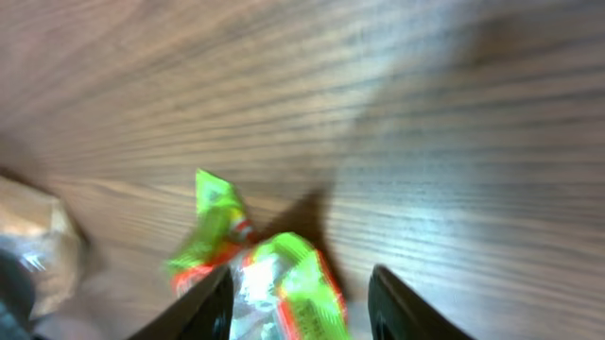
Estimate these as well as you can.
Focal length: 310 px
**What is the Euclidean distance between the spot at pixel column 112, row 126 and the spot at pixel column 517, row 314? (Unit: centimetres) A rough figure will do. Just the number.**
29

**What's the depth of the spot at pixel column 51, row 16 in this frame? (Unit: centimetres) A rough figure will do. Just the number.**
21

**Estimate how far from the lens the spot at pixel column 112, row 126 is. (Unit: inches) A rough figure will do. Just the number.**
9

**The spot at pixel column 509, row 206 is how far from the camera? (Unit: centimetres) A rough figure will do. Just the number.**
13

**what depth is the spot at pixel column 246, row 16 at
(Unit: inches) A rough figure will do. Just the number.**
6

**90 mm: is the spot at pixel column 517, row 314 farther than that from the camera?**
yes

